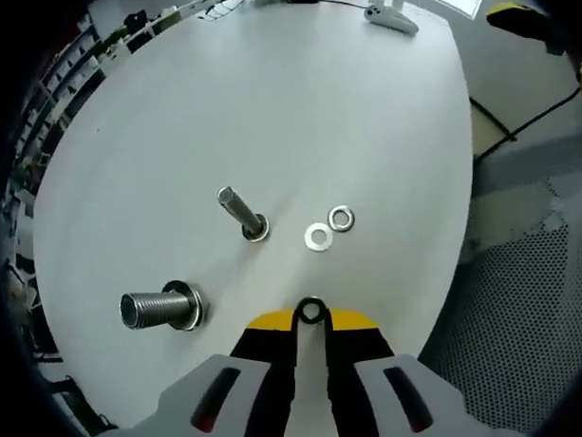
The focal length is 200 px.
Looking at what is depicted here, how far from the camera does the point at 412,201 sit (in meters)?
0.14

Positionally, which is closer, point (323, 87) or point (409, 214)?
point (409, 214)

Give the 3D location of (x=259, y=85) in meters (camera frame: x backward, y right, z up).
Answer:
(-0.201, -0.040, 0.157)

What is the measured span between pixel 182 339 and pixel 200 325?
0.03 m

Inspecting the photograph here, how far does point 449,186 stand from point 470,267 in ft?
0.26

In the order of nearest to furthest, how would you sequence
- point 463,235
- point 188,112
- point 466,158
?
point 463,235 < point 466,158 < point 188,112

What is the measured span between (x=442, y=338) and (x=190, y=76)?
0.45 m

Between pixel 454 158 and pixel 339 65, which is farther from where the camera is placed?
pixel 339 65

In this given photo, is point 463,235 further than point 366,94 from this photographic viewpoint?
No

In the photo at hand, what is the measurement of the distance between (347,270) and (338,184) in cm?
6.6

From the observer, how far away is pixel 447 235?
133 millimetres

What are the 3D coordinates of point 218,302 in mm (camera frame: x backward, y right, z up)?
(-134, -55, -62)

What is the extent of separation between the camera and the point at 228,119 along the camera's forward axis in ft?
0.61

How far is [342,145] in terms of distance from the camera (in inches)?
6.49

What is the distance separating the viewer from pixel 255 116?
184 mm

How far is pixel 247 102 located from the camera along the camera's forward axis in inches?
7.58

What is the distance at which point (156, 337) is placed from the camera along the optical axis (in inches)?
5.01

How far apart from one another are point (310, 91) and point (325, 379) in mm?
269

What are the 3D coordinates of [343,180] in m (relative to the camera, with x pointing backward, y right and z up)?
(-0.155, 0.041, 0.031)

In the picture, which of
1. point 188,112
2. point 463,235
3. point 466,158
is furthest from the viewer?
point 188,112

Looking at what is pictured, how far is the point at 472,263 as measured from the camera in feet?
0.40

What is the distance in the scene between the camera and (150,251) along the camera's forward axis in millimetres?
151

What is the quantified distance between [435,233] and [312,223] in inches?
4.06
